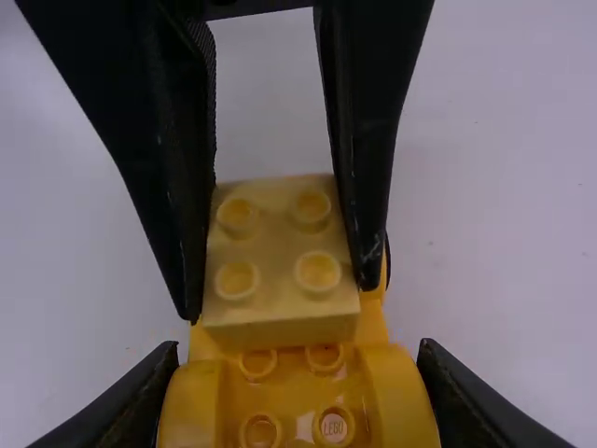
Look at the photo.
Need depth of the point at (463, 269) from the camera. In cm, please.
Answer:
12.8 centimeters.
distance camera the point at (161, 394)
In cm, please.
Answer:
7.8 centimeters.
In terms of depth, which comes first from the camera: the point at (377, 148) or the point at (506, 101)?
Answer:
The point at (377, 148).
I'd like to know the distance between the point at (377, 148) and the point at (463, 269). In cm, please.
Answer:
8.3 centimeters.
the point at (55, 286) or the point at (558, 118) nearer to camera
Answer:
The point at (55, 286).
